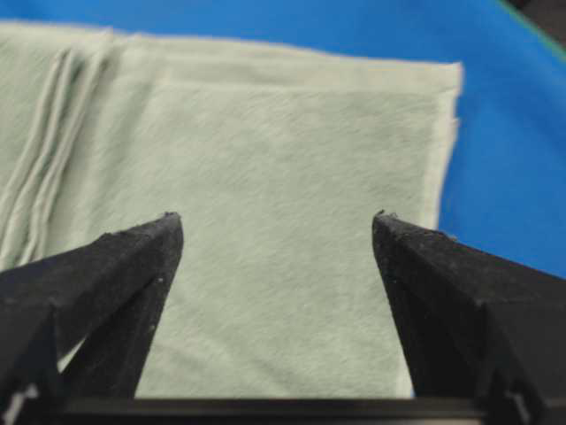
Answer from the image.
distance camera the surface at (x=255, y=76)
Round it.
Answer: 13 in
Identify whichever of the surface at (x=375, y=130) and the surface at (x=49, y=336) lies farther from the camera.
Answer: the surface at (x=375, y=130)
If you stretched a string from the surface at (x=149, y=61) straight to the surface at (x=255, y=76), how long would it be? Round it.
Answer: 3 in
